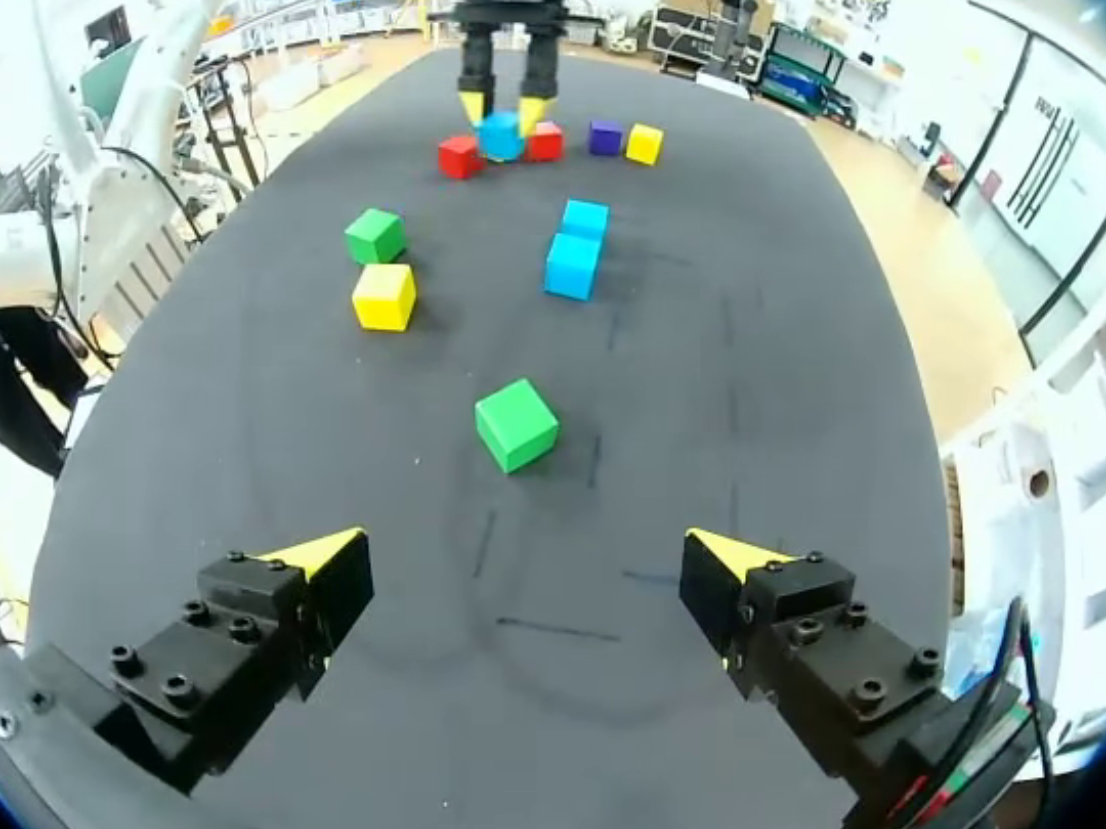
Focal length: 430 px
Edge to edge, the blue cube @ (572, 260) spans 3.1 cm.
